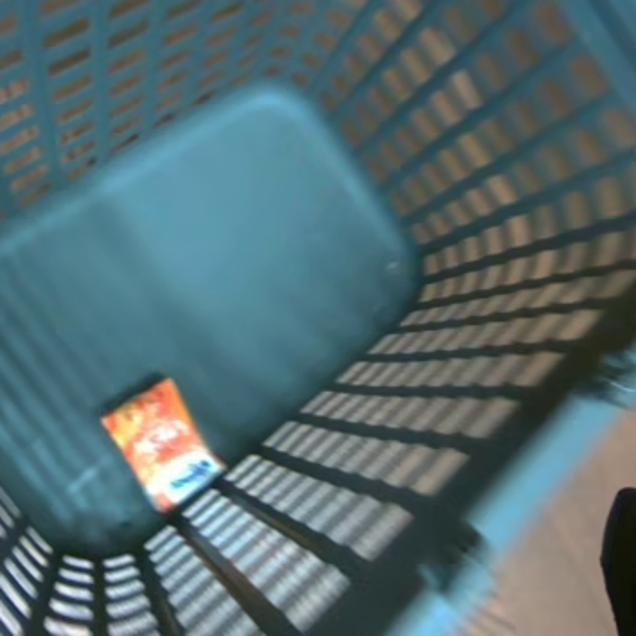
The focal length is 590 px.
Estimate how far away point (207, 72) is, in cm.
40.9
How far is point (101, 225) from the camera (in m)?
0.43
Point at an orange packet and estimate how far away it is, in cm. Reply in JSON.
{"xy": [151, 428], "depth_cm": 38.1}
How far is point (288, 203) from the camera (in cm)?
47.7
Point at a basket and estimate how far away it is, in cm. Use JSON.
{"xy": [371, 207], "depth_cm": 49.4}
